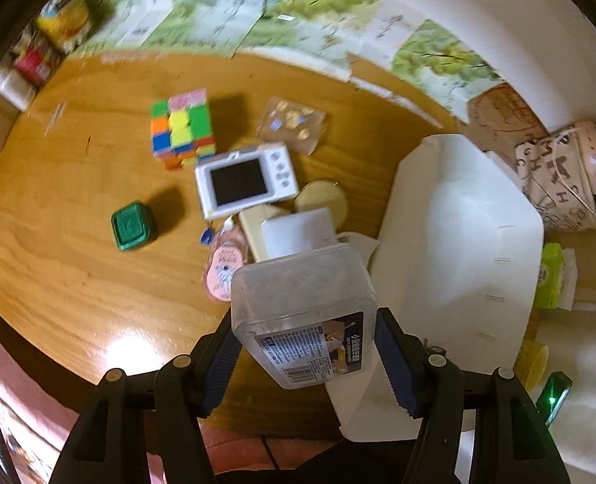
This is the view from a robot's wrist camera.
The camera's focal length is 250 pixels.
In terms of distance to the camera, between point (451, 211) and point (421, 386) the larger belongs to point (451, 211).
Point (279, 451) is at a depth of 210 millimetres.
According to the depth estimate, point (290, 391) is 238 millimetres from the camera.
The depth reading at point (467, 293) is 287 millimetres.
